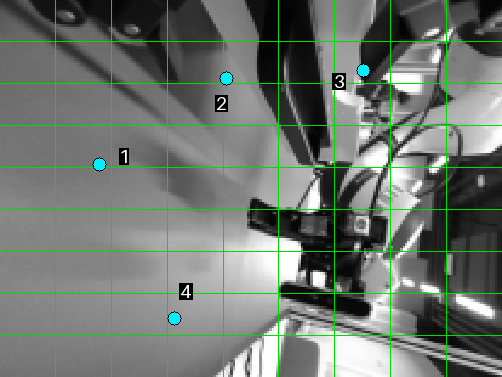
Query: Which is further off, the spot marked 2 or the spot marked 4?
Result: The spot marked 2
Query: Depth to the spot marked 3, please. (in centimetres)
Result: 14.7 centimeters
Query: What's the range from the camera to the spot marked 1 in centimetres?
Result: 22.9 centimeters
